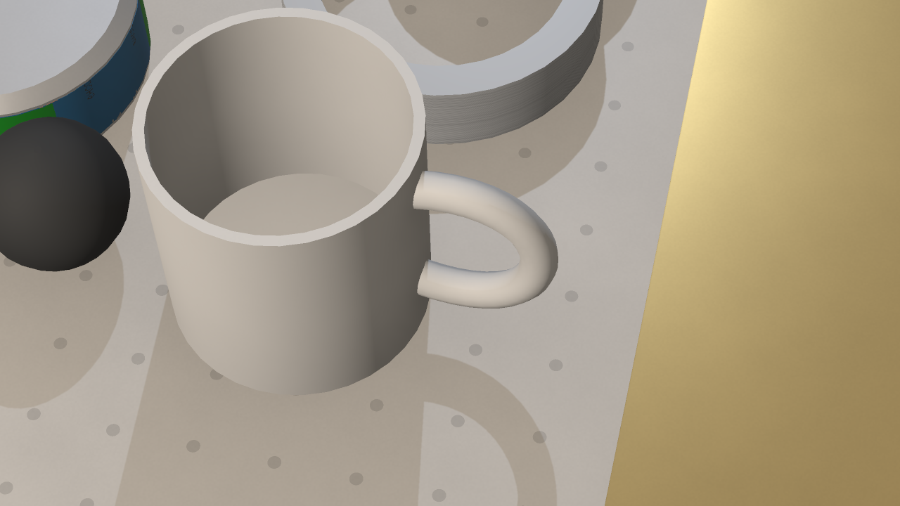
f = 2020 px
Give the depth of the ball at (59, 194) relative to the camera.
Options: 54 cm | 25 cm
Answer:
54 cm
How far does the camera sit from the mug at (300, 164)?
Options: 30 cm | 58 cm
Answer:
58 cm
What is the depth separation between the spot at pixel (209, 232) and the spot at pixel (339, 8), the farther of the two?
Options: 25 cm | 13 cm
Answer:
13 cm
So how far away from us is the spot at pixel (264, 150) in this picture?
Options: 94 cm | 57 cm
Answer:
57 cm
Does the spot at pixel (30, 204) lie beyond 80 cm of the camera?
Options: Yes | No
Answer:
No
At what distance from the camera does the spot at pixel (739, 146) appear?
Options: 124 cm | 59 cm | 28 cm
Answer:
59 cm
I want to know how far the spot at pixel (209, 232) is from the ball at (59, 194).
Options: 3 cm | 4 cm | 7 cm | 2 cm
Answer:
7 cm
